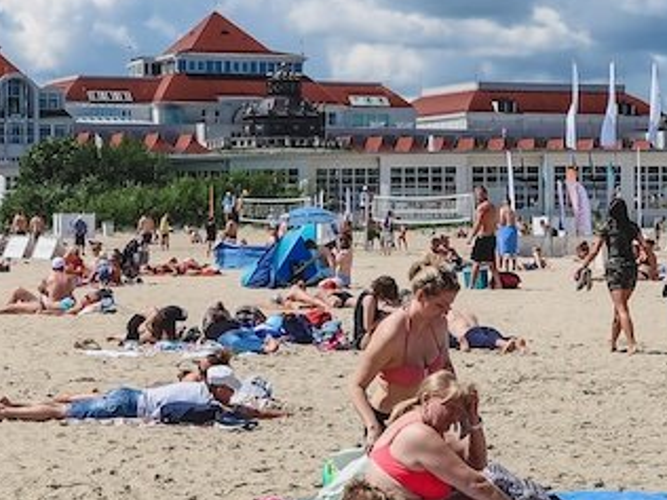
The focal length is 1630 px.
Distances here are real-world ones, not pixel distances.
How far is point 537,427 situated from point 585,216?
1039 inches

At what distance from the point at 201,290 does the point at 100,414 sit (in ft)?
51.8

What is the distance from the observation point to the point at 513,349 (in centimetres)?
1468

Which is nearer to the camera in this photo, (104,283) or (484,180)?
(104,283)

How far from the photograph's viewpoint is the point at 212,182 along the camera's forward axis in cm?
6244

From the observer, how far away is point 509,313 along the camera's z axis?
19.9 metres

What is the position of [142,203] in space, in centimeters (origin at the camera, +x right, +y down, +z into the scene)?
(-684, -166, 5782)

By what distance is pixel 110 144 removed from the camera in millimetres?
70023

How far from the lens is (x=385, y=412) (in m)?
8.05

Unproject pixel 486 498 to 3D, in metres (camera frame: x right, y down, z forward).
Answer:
(0.58, 0.95, 6.29)

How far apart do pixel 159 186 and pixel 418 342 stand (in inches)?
2286

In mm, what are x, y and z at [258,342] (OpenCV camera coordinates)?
(-682, 838, 14719)

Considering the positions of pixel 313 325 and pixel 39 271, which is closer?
pixel 313 325

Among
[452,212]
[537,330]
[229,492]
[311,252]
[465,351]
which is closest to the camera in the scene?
[229,492]

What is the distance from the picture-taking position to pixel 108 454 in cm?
893

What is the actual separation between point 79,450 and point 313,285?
46.7 feet

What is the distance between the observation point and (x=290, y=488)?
7.93 metres

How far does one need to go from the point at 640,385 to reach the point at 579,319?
6.57m

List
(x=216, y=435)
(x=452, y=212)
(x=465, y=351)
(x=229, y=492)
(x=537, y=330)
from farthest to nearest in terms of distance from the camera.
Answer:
1. (x=452, y=212)
2. (x=537, y=330)
3. (x=465, y=351)
4. (x=216, y=435)
5. (x=229, y=492)

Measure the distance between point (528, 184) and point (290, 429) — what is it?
2419 inches

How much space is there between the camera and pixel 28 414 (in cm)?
1013

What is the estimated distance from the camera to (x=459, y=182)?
232ft

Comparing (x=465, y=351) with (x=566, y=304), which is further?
(x=566, y=304)
